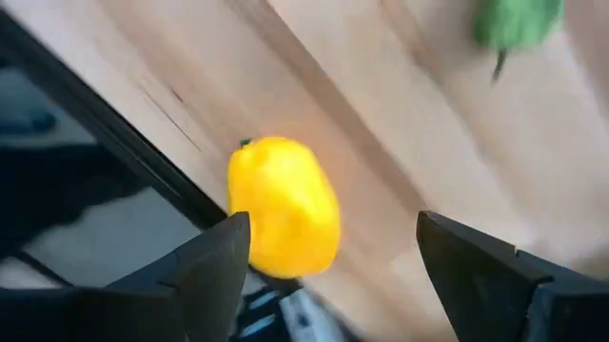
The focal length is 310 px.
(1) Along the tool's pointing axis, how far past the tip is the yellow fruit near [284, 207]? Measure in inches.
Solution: 0.7 in
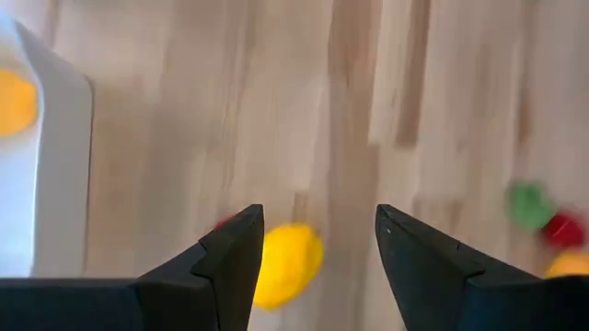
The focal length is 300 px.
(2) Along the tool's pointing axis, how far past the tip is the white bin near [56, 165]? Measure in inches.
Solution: 3.4 in
